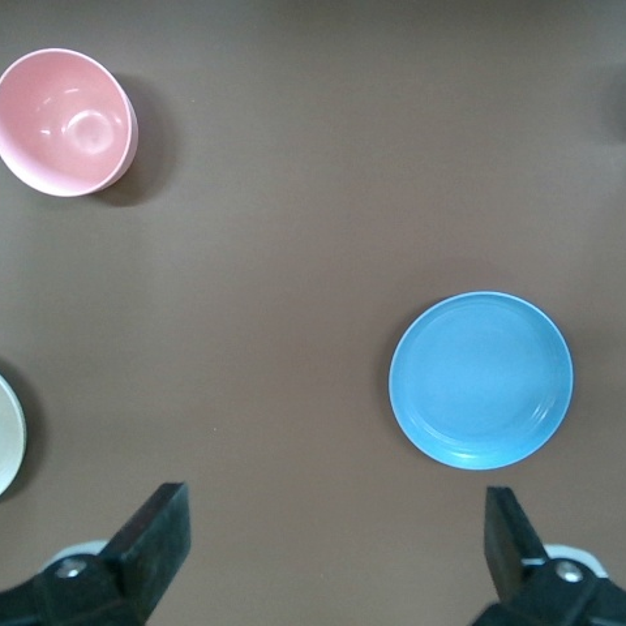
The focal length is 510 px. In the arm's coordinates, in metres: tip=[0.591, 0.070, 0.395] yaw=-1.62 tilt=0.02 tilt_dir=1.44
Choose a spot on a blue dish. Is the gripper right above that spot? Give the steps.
Blue dish: at (481, 380)
Going straight down, the gripper lands at: (369, 327)
Error right in the picture ≈ 0.125 m
Error up in the picture ≈ -0.061 m
Picture right, in the arm's axes = (cos(yaw), sin(yaw)) = (cos(-1.62), sin(-1.62)) = (-0.049, -0.999)
Picture up, in the arm's axes = (-sin(yaw), cos(yaw)) = (0.999, -0.049)
Move = error right · picture right + error up · picture up = 0.125 · (-0.049, -0.999) + (-0.061) · (0.999, -0.049) = (-0.067, -0.122) m
Target = tip + move = (0.591, 0.070) + (-0.067, -0.122) = (0.524, -0.052) m
Distance to move = √((-0.067)² + (-0.122)²) = 0.139 m
Lined up (within 0.02 m)? 0.139 ≥ 0.02, so no
